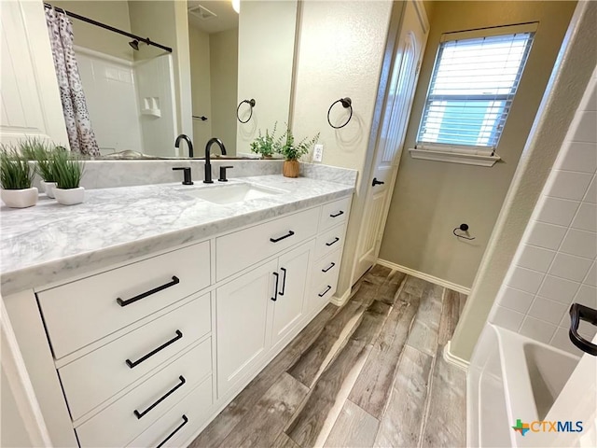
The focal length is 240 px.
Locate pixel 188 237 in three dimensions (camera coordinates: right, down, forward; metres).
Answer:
(-0.31, 0.04, 0.68)

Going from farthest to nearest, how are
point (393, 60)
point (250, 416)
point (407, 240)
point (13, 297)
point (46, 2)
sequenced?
point (407, 240)
point (393, 60)
point (250, 416)
point (46, 2)
point (13, 297)

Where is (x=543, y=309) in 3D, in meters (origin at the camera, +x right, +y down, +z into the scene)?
(1.08, 0.38, 1.07)

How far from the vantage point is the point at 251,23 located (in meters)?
1.47

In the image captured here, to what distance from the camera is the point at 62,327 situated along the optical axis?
51 cm

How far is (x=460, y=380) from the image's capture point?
1.36 m

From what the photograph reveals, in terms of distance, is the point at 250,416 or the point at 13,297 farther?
the point at 250,416

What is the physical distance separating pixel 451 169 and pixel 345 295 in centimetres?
137

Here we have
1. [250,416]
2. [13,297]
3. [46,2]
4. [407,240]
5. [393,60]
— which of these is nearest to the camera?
[13,297]

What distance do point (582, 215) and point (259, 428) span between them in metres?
1.57

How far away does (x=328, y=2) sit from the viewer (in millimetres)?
1469

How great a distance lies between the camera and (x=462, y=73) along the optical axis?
1876 millimetres

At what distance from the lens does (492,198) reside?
1916 millimetres

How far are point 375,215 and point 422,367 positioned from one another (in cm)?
117

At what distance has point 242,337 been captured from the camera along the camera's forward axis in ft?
3.46

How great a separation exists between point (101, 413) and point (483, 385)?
1473mm

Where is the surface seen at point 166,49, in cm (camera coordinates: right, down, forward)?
(-58, -77, 107)

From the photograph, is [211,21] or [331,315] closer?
[211,21]

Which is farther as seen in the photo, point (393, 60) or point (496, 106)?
point (496, 106)

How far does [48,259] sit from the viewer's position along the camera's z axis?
462 mm

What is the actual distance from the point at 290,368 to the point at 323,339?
0.30 m

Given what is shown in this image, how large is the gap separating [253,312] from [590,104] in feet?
4.97

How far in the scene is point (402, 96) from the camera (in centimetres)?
179
